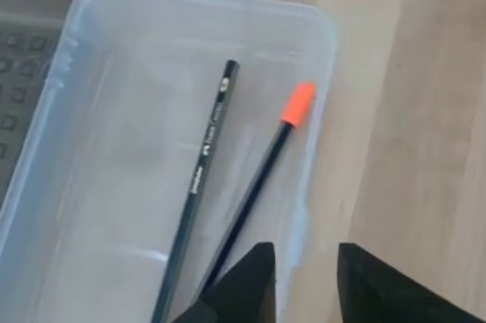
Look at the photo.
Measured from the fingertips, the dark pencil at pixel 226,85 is 14.7 centimeters away.
